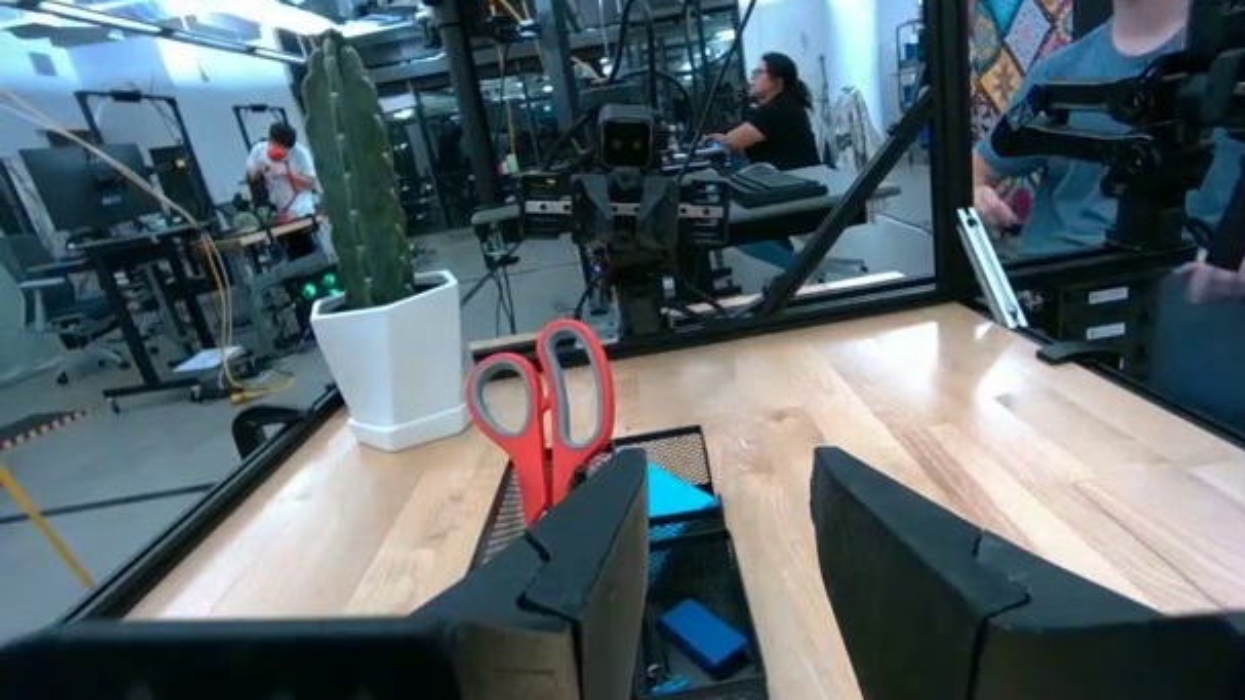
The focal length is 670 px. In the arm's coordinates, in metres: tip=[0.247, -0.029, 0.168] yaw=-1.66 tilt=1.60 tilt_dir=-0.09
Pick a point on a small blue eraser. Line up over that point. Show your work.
Small blue eraser: pixel (677, 497)
Going straight down, the gripper lands: below the image
Offset right in the image ≈ -0.026 m
Offset up in the image ≈ 0.256 m
Image right, in the arm's axes = (cos(yaw), sin(yaw)) = (cos(-1.66), sin(-1.66)) = (-0.089, -0.996)
Image up, in the arm's axes = (-sin(yaw), cos(yaw)) = (0.996, -0.089)
Move = offset right * image right + offset up * image up = -0.026 * (-0.089, -0.996) + 0.256 * (0.996, -0.089) = (0.257, 0.003) m
Target = tip + move = (0.247, -0.029) + (0.257, 0.003) = (0.504, -0.026) m
Length of the move = sqrt(0.257^2 + 0.003^2) = 0.257 m
Already lined up (within 0.02 m)? 0.257 >= 0.02, so no
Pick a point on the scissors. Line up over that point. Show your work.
Scissors: pixel (548, 477)
Going straight down, the gripper lands: below the image
Offset right in the image ≈ -0.084 m
Offset up in the image ≈ 0.194 m
Image right, in the arm's axes = (cos(yaw), sin(yaw)) = (cos(-1.66), sin(-1.66)) = (-0.089, -0.996)
Image up, in the arm's axes = (-sin(yaw), cos(yaw)) = (0.996, -0.089)
Move = offset right * image right + offset up * image up = -0.084 * (-0.089, -0.996) + 0.194 * (0.996, -0.089) = (0.201, 0.066) m
Target = tip + move = (0.247, -0.029) + (0.201, 0.066) = (0.448, 0.037) m
Length of the move = sqrt(0.201^2 + 0.066^2) = 0.212 m
Already lined up (within 0.02 m)? 0.212 >= 0.02, so no
